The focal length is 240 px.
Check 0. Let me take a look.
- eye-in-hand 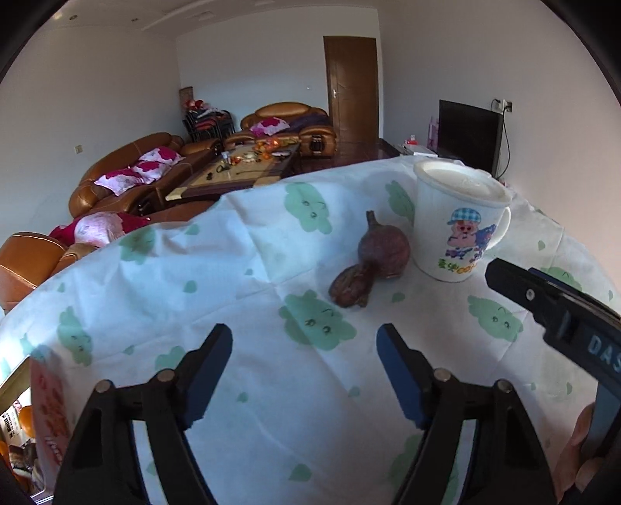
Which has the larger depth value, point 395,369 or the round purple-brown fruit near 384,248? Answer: The round purple-brown fruit near 384,248
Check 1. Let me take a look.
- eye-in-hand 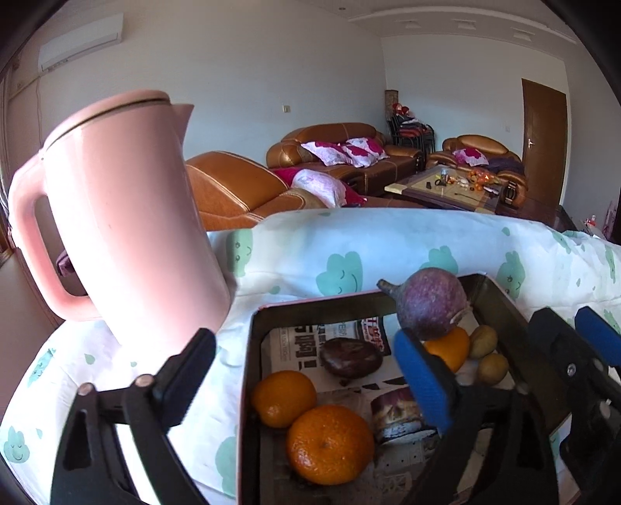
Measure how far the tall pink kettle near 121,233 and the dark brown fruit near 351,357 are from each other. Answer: 6.9 inches
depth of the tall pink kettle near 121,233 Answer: 4.9 inches
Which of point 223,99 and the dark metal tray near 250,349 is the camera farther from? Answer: Point 223,99
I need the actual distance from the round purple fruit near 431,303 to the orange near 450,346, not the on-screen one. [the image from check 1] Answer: 1.7 inches
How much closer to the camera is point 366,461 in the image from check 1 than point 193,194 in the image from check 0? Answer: 48.5 inches
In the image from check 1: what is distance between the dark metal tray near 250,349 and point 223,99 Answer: 94.9 inches
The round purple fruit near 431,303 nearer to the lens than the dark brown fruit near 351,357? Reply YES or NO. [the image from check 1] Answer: YES
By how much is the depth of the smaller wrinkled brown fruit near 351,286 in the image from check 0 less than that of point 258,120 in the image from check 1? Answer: 76.2 inches
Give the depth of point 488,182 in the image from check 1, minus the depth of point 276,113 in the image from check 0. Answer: -64.5 inches
